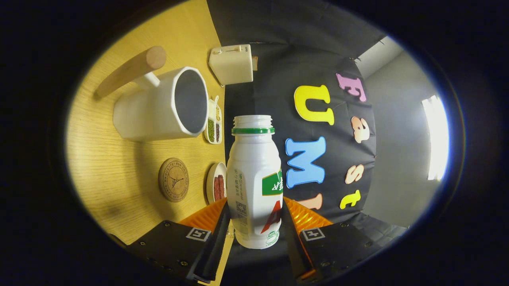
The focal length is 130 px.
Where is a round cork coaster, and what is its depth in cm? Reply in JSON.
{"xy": [173, 176], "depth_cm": 18.5}
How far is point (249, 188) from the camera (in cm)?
9.7
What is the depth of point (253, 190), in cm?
9.7
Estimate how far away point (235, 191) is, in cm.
10.5
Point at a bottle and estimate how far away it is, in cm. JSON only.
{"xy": [253, 166], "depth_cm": 9.7}
